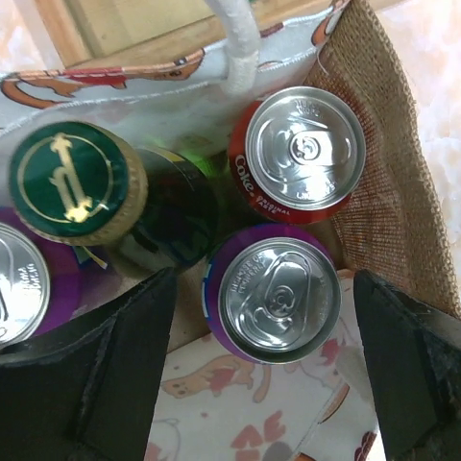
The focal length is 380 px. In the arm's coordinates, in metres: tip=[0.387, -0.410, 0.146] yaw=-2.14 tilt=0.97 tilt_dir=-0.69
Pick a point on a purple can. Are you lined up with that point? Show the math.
Purple can: at (275, 301)
Where the gripper would land if lowered vertically: (262, 278)
Error right in the picture ≈ 0.006 m
Error up in the picture ≈ -0.009 m
Picture right, in the arm's axes = (cos(yaw), sin(yaw)) = (cos(-2.14), sin(-2.14)) = (-0.539, -0.842)
Picture up, in the arm's axes = (-sin(yaw), cos(yaw)) = (0.842, -0.539)
Move = error right × picture right + error up × picture up = 0.006 × (-0.539, -0.842) + (-0.009) × (0.842, -0.539) = (-0.011, 0.000) m
Target = tip + move = (0.387, -0.410) + (-0.011, 0.000) = (0.376, -0.410) m
Distance to move = √((-0.011)² + 0.000²) = 0.011 m
Lined up (within 0.02 m)? 0.011 < 0.02, so yes
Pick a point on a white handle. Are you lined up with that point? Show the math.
White handle: at (239, 43)
Where the gripper would land if lowered vertically: (262, 278)
Error right in the picture ≈ -0.014 m
Error up in the picture ≈ 0.072 m
Picture right, in the arm's axes = (cos(yaw), sin(yaw)) = (cos(-2.14), sin(-2.14)) = (-0.539, -0.842)
Picture up, in the arm's axes = (-sin(yaw), cos(yaw)) = (0.842, -0.539)
Move = error right × picture right + error up × picture up = -0.014 × (-0.539, -0.842) + 0.072 × (0.842, -0.539) = (0.068, -0.027) m
Target = tip + move = (0.387, -0.410) + (0.068, -0.027) = (0.455, -0.437) m
Distance to move = √(0.068² + (-0.027)²) = 0.073 m
Lined up (within 0.02 m)? 0.073 ≥ 0.02, so no
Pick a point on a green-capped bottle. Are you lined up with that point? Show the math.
Green-capped bottle: at (77, 182)
Where the gripper would land if lowered vertically: (262, 278)
Error right in the picture ≈ -0.050 m
Error up in the picture ≈ 0.024 m
Picture right, in the arm's axes = (cos(yaw), sin(yaw)) = (cos(-2.14), sin(-2.14)) = (-0.539, -0.842)
Picture up, in the arm's axes = (-sin(yaw), cos(yaw)) = (0.842, -0.539)
Move = error right × picture right + error up × picture up = -0.050 × (-0.539, -0.842) + 0.024 × (0.842, -0.539) = (0.047, 0.029) m
Target = tip + move = (0.387, -0.410) + (0.047, 0.029) = (0.434, -0.381) m
Distance to move = √(0.047² + 0.029²) = 0.055 m
Lined up (within 0.02 m)? 0.055 ≥ 0.02, so no
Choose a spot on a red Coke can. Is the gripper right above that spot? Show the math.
Red Coke can: at (303, 151)
Where the gripper would land if lowered vertically: (262, 278)
Error right in the picture ≈ 0.017 m
Error up in the picture ≈ 0.055 m
Picture right, in the arm's axes = (cos(yaw), sin(yaw)) = (cos(-2.14), sin(-2.14)) = (-0.539, -0.842)
Picture up, in the arm's axes = (-sin(yaw), cos(yaw)) = (0.842, -0.539)
Move = error right × picture right + error up × picture up = 0.017 × (-0.539, -0.842) + 0.055 × (0.842, -0.539) = (0.037, -0.044) m
Target = tip + move = (0.387, -0.410) + (0.037, -0.044) = (0.424, -0.454) m
Distance to move = √(0.037² + (-0.044)²) = 0.057 m
Lined up (within 0.02 m)? 0.057 ≥ 0.02, so no
